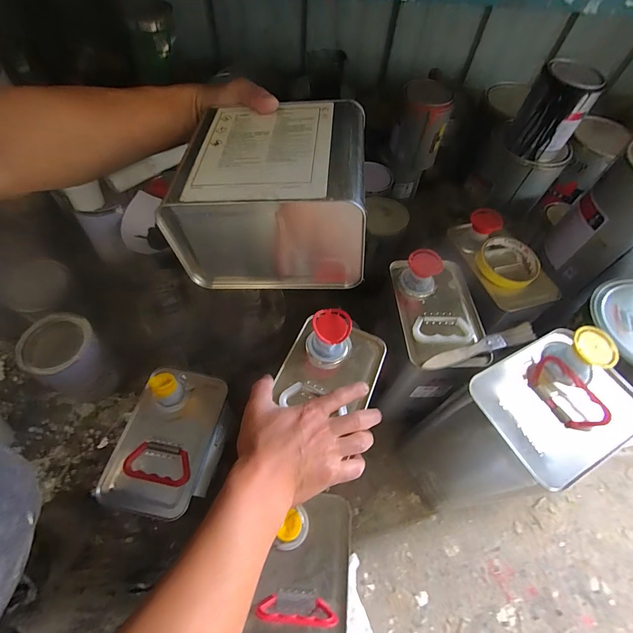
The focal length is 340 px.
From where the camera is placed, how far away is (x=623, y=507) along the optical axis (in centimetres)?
57.0

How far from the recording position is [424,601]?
48.8 centimetres

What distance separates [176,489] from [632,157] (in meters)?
0.71

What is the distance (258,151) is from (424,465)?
0.48 metres

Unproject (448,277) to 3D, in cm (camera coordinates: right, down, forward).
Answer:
(18.8, -5.6, 48.6)

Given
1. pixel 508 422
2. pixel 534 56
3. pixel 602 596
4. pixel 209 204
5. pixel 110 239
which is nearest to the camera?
pixel 209 204

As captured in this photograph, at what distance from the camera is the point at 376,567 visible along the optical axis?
506mm

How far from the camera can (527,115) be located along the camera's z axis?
63.3cm

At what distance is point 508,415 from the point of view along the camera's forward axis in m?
0.35

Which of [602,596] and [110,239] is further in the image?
[110,239]

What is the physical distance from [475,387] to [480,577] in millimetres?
355

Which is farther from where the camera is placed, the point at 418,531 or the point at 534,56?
the point at 534,56

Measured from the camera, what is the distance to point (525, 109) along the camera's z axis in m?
0.64

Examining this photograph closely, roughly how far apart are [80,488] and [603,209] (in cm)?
86.5

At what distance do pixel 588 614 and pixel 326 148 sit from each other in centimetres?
71.7

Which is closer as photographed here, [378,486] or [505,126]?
[378,486]

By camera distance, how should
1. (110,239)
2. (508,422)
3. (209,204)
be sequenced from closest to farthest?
(209,204) < (508,422) < (110,239)

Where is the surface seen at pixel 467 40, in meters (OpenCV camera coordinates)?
(0.378, -0.691, 0.852)

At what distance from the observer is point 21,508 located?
0.25 metres

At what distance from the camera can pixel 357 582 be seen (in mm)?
493

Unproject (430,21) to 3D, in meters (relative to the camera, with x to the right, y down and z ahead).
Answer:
(0.277, -0.713, 0.824)

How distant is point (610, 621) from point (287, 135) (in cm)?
76.8

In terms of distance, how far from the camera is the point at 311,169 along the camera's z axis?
0.29 meters
